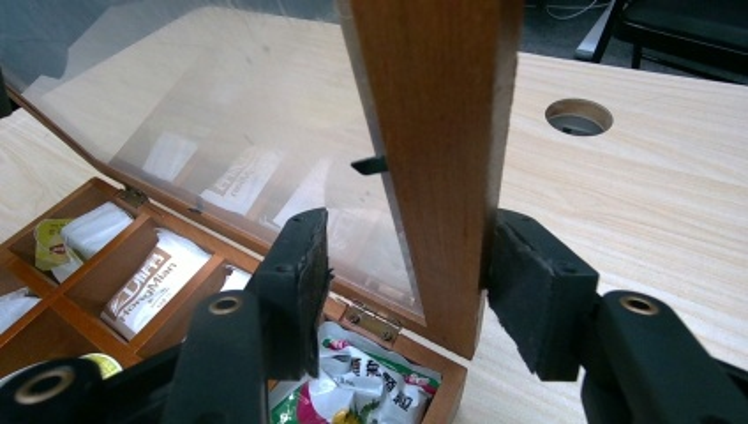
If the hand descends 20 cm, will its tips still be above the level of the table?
no
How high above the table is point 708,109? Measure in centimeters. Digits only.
0.0
